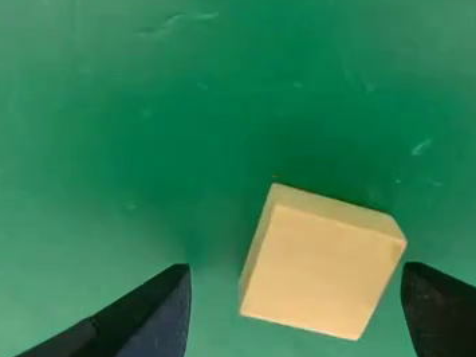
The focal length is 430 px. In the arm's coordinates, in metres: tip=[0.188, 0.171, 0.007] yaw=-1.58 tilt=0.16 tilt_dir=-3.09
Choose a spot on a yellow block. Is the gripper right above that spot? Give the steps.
Yellow block: pixel (329, 243)
Going straight down, the gripper lands at: (293, 278)
Gap right in the picture ≈ 0.007 m
Gap up in the picture ≈ 0.014 m
Picture right, in the arm's axes = (cos(yaw), sin(yaw)) = (cos(-1.58), sin(-1.58)) = (-0.009, -1.000)
Picture up, in the arm's axes = (-sin(yaw), cos(yaw)) = (1.000, -0.009)
Move = gap right * picture right + gap up * picture up = 0.007 * (-0.009, -1.000) + 0.014 * (1.000, -0.009) = (0.014, -0.007) m
Goal = tip + move = (0.188, 0.171) + (0.014, -0.007) = (0.202, 0.164) m
Length of the move = sqrt(0.014^2 + (-0.007)^2) = 0.016 m
Lined up (within 0.02 m)? 0.016 < 0.02, so yes
